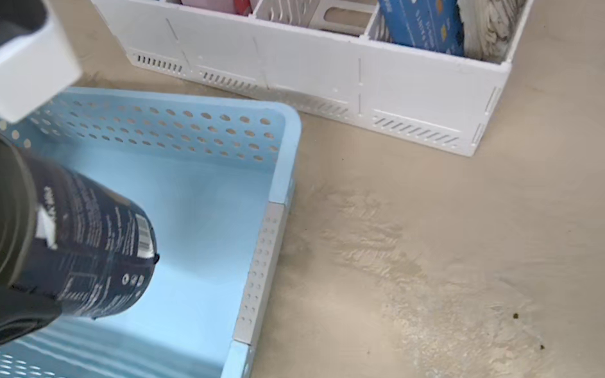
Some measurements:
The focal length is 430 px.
- Tell me the distance between the camera and the dark can seen at 67,249. Answer in centimetres. Just the number.
= 16.5
- Tell me the distance between the camera and point 577,64. Answer in centimetres. Just the number.
= 37.8
- Tell me the distance between the camera and point 519,199. Answer in centimetres. Just the number.
= 34.0
- Tell me the distance between the camera and point 292,52. Answer in centimetres. Just the number.
= 33.0
- Tell me the distance between the camera and point 113,162. Answer in centimetres. Just the number.
= 39.6
